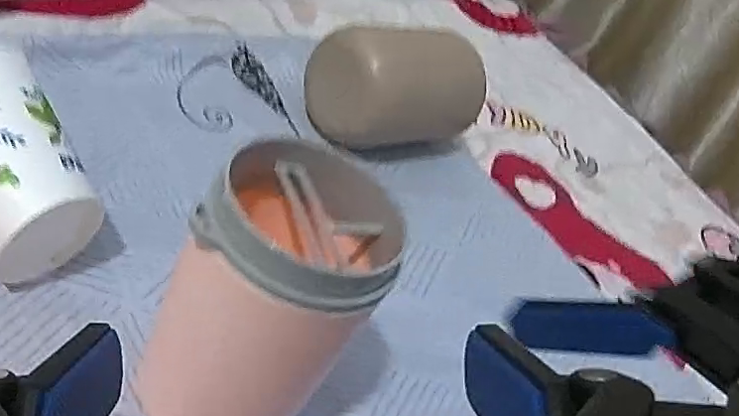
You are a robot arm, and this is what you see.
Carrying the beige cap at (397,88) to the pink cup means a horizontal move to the left in the frame.
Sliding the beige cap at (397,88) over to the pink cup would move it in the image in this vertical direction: down.
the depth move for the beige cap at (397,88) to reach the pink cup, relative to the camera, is closer
